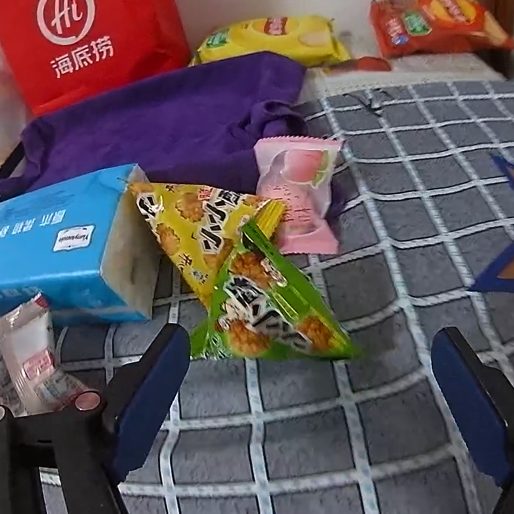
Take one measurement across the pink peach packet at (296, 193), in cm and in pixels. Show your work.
True size ≈ 6.7 cm
Endpoints: (295, 252), (297, 137)
Apparent size = √((297 − 295)² + (252 − 137)²) = 115 px
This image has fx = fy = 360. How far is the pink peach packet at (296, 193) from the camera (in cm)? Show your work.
Depth = focal length × true size ÷ apparent size = 360 × 6.7 ÷ 115 = 21.0 cm
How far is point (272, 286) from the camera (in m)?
0.14
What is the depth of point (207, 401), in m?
0.16
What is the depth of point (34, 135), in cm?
34.2
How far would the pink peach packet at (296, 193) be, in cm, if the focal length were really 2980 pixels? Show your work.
Depth = focal length × true size ÷ apparent size = 2980 × 6.7 ÷ 115 = 173.6 cm
